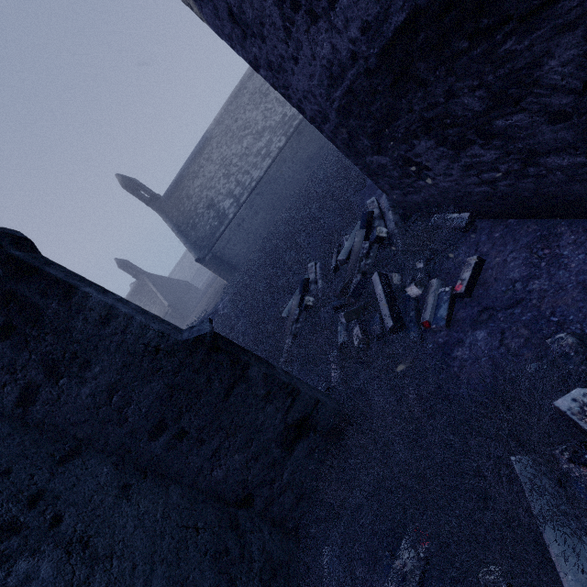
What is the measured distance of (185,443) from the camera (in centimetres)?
265

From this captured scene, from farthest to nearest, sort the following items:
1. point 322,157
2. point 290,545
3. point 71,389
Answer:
1. point 322,157
2. point 290,545
3. point 71,389

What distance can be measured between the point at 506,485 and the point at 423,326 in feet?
6.35

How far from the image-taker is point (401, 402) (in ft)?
9.69

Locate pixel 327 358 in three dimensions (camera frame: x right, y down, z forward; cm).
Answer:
(51, 96, 438)

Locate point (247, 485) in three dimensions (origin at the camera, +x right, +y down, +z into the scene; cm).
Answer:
(-45, 187, 285)

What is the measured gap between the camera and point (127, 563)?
6.29ft

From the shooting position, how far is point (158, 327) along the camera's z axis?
258 centimetres

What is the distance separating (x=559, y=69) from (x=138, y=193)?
3057cm

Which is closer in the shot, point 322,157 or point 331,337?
point 331,337

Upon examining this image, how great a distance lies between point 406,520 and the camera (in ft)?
7.23

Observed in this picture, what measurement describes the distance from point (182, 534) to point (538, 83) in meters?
4.14

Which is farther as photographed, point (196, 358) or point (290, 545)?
point (290, 545)

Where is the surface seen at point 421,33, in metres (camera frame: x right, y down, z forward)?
(0.95, -1.92, 2.17)

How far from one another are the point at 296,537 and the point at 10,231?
3890mm

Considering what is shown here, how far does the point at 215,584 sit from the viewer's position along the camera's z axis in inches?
84.4

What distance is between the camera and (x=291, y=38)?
322 centimetres

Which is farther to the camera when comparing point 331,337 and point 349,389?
point 331,337

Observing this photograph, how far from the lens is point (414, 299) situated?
397 centimetres

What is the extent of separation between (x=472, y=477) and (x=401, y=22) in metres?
3.28

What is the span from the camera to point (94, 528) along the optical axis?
1.96 m

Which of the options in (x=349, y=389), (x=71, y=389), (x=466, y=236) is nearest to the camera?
(x=71, y=389)

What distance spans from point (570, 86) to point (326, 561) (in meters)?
3.97
